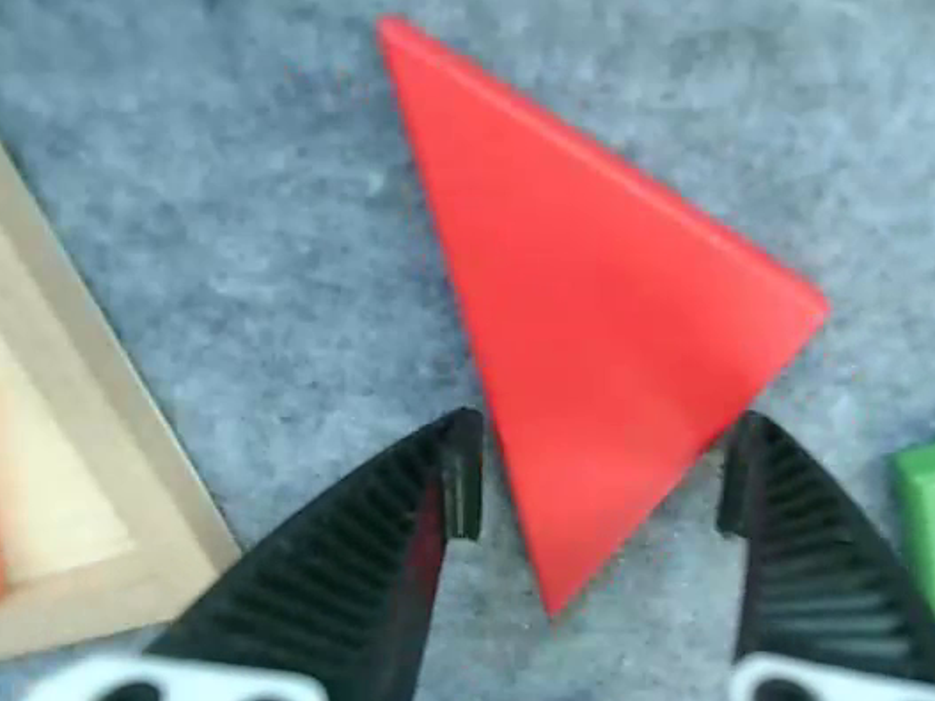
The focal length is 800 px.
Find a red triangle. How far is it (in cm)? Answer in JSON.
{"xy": [630, 325], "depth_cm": 10.6}
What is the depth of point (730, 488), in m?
0.109
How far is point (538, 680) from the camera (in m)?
0.144
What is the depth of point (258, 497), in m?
0.130
